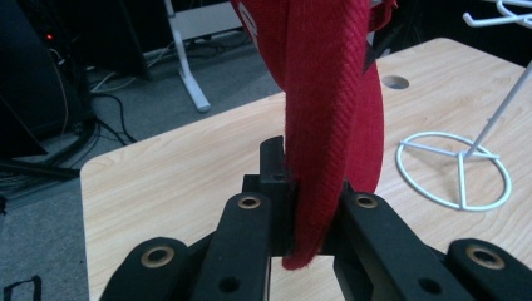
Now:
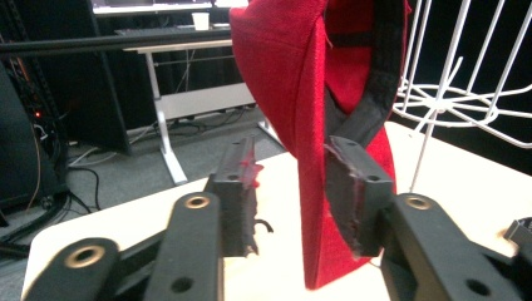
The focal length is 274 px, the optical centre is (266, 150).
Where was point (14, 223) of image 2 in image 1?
[52, 149]
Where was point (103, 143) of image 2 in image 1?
[121, 67]
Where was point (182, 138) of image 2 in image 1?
[200, 61]
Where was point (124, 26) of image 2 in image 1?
out of view
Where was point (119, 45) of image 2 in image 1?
out of view
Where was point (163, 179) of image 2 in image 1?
[186, 105]
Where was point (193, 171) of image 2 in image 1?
[215, 96]
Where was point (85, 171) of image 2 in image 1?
[108, 97]
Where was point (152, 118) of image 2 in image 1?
[168, 39]
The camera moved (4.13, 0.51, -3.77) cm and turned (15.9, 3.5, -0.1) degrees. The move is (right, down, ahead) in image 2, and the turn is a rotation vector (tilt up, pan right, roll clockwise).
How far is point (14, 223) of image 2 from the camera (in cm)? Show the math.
Match in image 1: (52, 149)
Lens distortion: small
With the camera's turn undone = (52, 149) rotated by (-15.9, -3.5, 0.1) degrees = (14, 229)
Parallax in y = 229 - 223 = 6 px, too small to triangulate
Depth ~ 121.0 cm
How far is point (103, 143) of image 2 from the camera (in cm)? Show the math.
Match in image 1: (121, 67)
Lens distortion: small
With the camera's turn undone = (121, 67) rotated by (-15.9, -3.5, 0.1) degrees = (106, 144)
Parallax in x = 106 - 103 = 3 px, too small to triangulate
Depth ~ 158.4 cm
